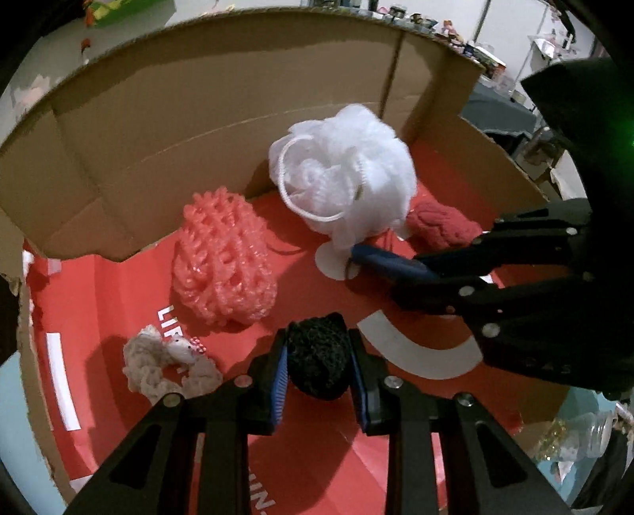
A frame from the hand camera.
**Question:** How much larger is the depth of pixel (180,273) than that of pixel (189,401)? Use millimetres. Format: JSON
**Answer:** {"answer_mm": 25}

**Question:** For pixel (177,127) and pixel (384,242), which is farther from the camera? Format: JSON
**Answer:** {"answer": "pixel (384,242)"}

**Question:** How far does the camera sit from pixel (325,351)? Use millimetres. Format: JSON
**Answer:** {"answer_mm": 94}

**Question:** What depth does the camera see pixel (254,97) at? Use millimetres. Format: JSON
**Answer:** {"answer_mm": 107}

